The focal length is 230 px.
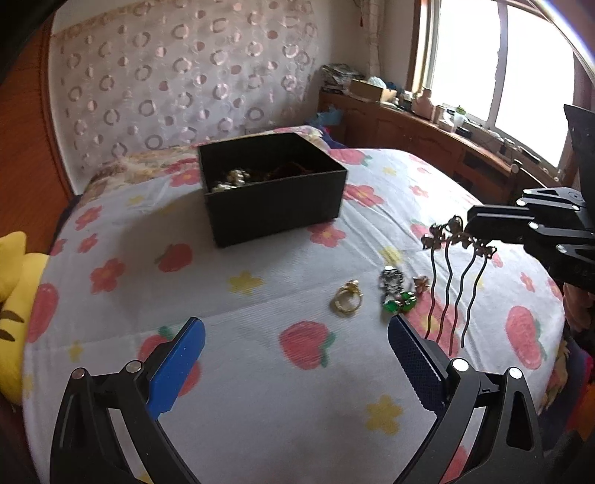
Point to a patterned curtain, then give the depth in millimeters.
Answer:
(177, 74), 1199 millimeters

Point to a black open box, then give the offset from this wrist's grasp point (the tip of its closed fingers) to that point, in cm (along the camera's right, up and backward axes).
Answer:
(274, 186), offset (-1.8, 8.7, -4.3)

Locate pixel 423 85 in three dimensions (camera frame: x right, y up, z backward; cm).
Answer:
(108.7, 145.0, -134.5)

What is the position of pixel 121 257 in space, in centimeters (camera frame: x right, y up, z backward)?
(-17.6, -0.4, -17.9)

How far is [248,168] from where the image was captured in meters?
0.272

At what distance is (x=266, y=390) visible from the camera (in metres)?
0.117

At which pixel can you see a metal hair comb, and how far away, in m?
(457, 237), 0.122 m

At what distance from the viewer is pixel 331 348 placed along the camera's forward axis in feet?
0.454

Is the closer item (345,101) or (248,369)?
(248,369)

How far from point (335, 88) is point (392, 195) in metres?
2.040

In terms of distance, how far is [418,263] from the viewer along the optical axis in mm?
197

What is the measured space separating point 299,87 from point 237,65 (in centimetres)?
61.8

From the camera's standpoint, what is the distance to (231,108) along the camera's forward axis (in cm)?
163.0

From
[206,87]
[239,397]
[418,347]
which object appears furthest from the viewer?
[206,87]

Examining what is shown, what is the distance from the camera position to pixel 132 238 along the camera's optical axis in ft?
0.650

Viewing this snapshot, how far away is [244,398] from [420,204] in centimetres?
29.6

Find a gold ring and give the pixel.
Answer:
(347, 298)

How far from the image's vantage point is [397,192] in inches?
11.43

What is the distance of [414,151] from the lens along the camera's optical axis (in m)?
1.247

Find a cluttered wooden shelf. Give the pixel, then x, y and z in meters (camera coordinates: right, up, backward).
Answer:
(428, 130), at (0.807, 0.755, -1.089)

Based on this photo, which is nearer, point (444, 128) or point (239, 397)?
point (239, 397)

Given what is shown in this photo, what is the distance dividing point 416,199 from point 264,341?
27.1 cm
